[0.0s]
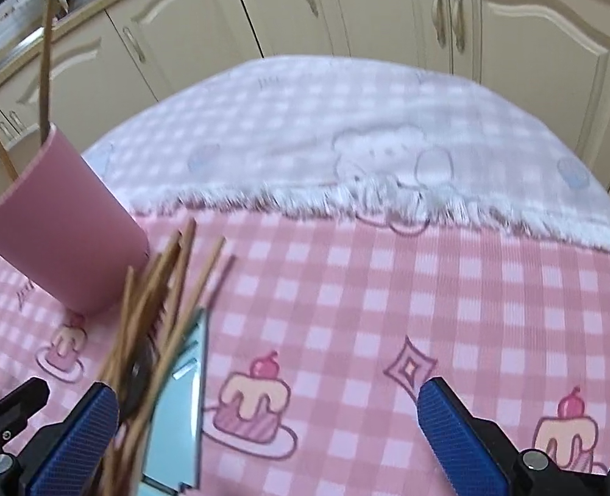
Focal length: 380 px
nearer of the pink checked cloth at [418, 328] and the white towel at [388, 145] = pink checked cloth
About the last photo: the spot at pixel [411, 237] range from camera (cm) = 20.4
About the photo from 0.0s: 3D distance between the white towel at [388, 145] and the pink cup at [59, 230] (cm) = 21.1
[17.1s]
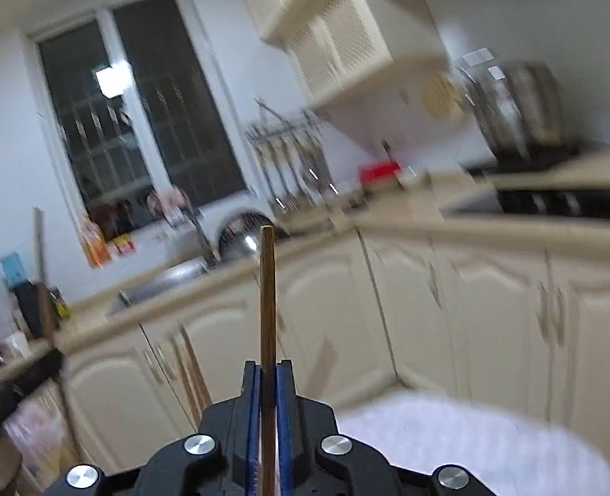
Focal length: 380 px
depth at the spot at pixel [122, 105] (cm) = 163.8
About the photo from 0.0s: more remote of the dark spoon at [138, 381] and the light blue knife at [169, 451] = dark spoon
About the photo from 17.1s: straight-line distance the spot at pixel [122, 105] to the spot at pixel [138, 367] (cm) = 128.3
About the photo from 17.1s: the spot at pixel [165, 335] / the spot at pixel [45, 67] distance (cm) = 155.7
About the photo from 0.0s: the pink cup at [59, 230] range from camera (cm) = 17.5
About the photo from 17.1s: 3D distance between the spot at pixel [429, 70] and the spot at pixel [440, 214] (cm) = 74.9
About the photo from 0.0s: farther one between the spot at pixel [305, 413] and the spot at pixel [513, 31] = spot at pixel [513, 31]
